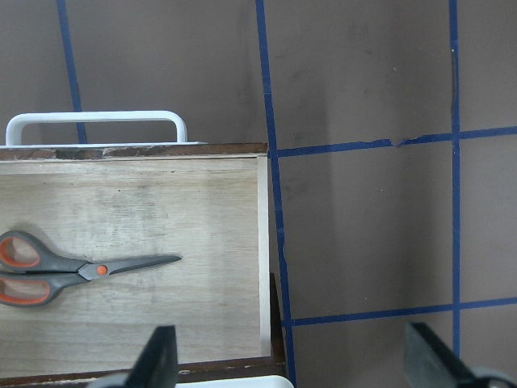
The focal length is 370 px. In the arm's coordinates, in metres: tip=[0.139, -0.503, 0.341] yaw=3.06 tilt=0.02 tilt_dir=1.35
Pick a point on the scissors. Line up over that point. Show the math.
Scissors: at (44, 272)
Where the gripper would land: (270, 209)
Offset right in the picture ≈ -0.230 m
Offset up in the picture ≈ -0.042 m
Picture right, in the arm's axes = (cos(yaw), sin(yaw)) = (cos(3.06), sin(3.06)) = (-0.997, 0.082)
Picture up, in the arm's axes = (-sin(yaw), cos(yaw)) = (-0.082, -0.997)
Move = offset right * picture right + offset up * picture up = -0.230 * (-0.997, 0.082) + (-0.042) * (-0.082, -0.997) = (0.233, 0.023) m
Target = tip + move = (0.139, -0.503) + (0.233, 0.023) = (0.372, -0.480) m
Length of the move = sqrt(0.233^2 + 0.023^2) = 0.234 m
Already lined up (within 0.02 m)? 0.234 >= 0.02, so no
